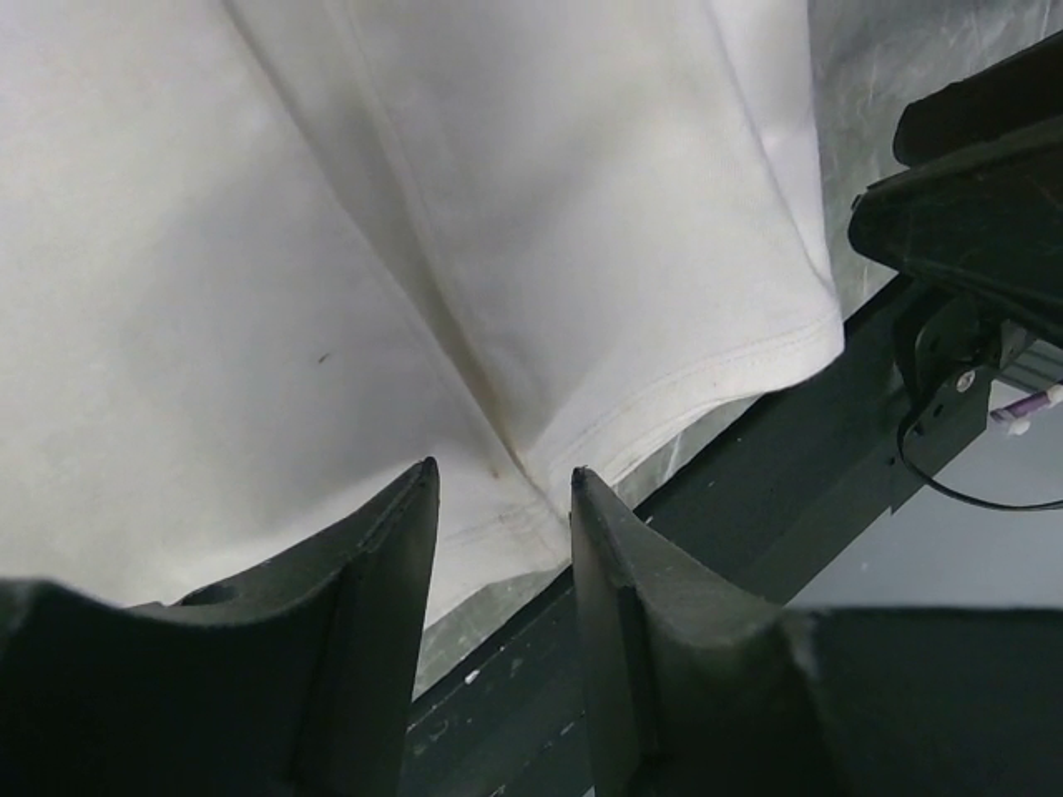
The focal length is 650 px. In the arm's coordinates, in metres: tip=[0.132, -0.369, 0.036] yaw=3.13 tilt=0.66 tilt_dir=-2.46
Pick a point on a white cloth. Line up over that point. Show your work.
White cloth: at (326, 241)
Going straight down, the gripper lands at: (457, 431)
Offset right in the image ≈ -0.027 m
Offset up in the image ≈ 0.053 m
Image right, in the arm's axes = (cos(yaw), sin(yaw)) = (cos(3.13), sin(3.13)) = (-1.000, 0.012)
Image up, in the arm's axes = (-sin(yaw), cos(yaw)) = (-0.012, -1.000)
Move = offset right * image right + offset up * image up = -0.027 * (-1.000, 0.012) + 0.053 * (-0.012, -1.000) = (0.026, -0.053) m
New position = tip + move = (0.132, -0.369) + (0.026, -0.053) = (0.158, -0.422) m
Distance to move = sqrt(0.026^2 + (-0.053)^2) = 0.059 m
Lined up before moving (within 0.02 m)? 0.059 >= 0.02, so no
